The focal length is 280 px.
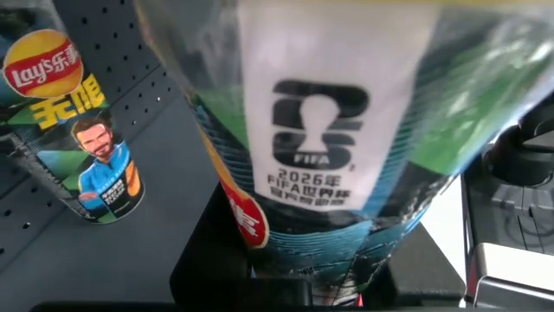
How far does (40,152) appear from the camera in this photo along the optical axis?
0.647 feet

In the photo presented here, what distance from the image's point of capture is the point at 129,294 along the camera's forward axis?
23.4cm

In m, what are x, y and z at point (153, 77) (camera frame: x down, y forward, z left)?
(-0.108, 0.363, 0.159)

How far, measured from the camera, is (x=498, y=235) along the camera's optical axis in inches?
16.20

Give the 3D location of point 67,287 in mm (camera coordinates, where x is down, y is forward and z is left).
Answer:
(106, 234, 176)

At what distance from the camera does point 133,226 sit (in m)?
0.276

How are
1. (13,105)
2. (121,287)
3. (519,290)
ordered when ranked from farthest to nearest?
(519,290) > (121,287) > (13,105)

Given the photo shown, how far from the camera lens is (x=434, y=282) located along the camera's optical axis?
7.0cm

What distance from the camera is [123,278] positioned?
9.55 inches

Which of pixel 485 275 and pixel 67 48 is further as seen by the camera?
pixel 485 275

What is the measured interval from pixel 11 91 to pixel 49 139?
0.041 metres

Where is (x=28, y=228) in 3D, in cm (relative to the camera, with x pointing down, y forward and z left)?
(6.1, 25.6, 22.7)

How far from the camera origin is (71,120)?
19.8 centimetres

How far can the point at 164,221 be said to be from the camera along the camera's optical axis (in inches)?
11.18

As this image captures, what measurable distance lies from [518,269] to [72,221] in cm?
53.4

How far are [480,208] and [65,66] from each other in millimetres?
547

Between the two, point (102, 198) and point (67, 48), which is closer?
point (67, 48)

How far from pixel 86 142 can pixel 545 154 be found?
1.871 ft

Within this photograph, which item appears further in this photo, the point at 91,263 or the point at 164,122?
the point at 164,122

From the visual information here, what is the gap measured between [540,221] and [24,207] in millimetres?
641

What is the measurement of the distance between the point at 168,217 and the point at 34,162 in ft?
0.399

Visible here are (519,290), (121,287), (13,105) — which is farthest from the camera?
(519,290)

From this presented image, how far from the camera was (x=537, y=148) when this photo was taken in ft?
1.337
